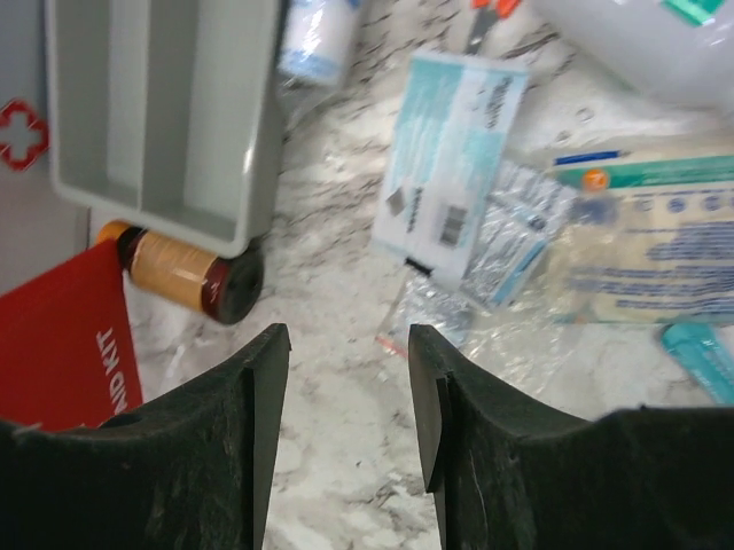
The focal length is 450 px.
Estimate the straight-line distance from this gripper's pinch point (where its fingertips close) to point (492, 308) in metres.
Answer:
0.098

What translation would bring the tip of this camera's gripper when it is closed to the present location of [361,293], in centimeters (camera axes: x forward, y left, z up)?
(10.4, -0.3, 0.9)

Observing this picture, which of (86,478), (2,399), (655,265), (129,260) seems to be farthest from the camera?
(129,260)

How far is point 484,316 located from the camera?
227 mm

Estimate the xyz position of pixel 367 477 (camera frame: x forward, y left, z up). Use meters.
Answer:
(0.284, 0.001, -0.126)

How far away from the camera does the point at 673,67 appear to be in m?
0.146

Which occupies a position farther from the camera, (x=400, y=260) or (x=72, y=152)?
(x=72, y=152)

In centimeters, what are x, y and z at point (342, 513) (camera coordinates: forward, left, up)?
(30.0, 1.8, -15.8)

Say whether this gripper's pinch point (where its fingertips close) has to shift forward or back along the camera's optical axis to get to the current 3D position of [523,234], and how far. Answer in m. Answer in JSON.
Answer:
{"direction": "forward", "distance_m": 0.046}

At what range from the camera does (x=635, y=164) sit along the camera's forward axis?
17.7 cm

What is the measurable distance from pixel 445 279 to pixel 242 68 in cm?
15.9

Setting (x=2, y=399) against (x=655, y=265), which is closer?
(x=655, y=265)

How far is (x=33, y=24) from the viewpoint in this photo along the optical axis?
0.793 ft

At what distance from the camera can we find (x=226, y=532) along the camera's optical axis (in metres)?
0.080

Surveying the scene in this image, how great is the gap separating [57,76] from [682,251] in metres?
0.328

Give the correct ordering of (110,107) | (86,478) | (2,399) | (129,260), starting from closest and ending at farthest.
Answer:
(86,478) < (2,399) < (129,260) < (110,107)

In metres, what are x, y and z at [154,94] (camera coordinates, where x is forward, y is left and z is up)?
(0.239, 0.115, 0.097)

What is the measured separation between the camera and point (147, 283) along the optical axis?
0.252m

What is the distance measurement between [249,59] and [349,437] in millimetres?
227

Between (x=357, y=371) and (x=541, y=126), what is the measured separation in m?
0.163

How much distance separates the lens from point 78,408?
249 millimetres

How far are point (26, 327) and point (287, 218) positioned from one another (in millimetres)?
138

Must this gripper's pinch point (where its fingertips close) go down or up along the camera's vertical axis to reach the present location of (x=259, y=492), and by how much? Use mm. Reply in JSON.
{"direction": "down", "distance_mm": 32}

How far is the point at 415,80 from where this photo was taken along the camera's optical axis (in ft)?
0.697

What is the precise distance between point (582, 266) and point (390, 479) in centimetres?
17.2

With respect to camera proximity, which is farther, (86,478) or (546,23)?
(546,23)

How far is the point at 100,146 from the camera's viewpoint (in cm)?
28.8
